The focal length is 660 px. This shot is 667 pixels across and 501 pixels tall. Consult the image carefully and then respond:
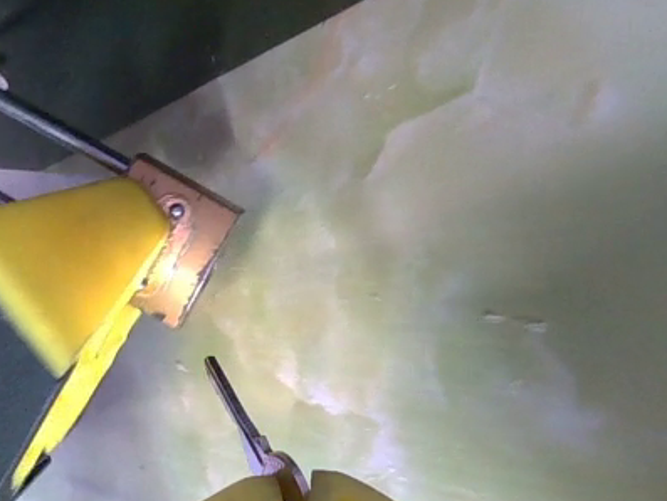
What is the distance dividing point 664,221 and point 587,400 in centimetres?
2.7

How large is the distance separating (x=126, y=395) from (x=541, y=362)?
5.57 inches

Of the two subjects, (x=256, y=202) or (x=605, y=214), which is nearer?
(x=605, y=214)

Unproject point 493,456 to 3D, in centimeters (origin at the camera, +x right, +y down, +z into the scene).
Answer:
(2.5, 3.3, 10.5)

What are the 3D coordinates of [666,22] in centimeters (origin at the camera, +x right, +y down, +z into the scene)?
(4.2, -2.9, 8.7)

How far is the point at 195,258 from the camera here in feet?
0.443

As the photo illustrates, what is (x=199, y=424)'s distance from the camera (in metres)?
0.169

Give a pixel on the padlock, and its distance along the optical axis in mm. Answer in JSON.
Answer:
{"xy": [182, 254], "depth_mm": 135}

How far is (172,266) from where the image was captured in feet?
0.443

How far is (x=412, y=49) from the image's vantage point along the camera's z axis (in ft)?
0.384

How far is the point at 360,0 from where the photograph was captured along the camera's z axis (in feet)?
0.411

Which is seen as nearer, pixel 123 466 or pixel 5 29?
pixel 5 29

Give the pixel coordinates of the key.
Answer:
(239, 414)

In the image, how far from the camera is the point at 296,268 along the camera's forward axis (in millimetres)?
140

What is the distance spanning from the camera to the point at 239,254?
6.10 inches

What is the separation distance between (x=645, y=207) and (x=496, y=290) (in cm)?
2.5

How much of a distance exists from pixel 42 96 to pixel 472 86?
0.353 feet

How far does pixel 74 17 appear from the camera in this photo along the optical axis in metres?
0.122

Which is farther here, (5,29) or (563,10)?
(5,29)
